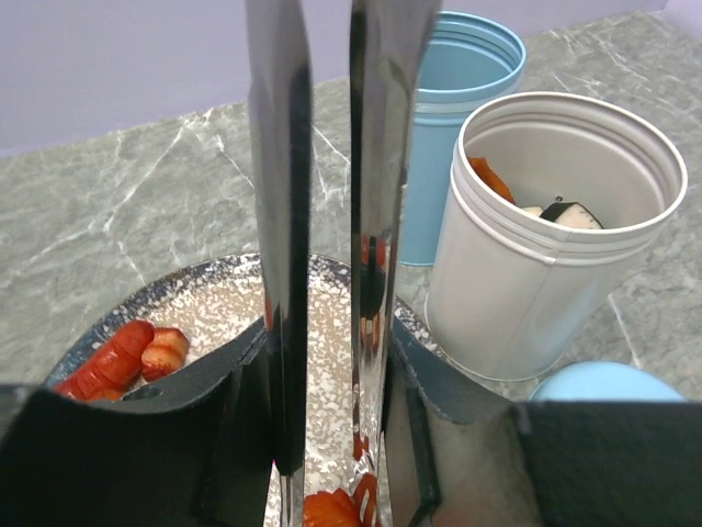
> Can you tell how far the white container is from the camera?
~20.7 cm
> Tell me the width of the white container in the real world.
~10.2 cm
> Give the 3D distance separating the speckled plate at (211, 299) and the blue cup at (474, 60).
~26.3 cm
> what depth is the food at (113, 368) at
~26.9 cm
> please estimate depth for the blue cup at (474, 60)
~30.8 cm
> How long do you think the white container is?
~17.6 cm
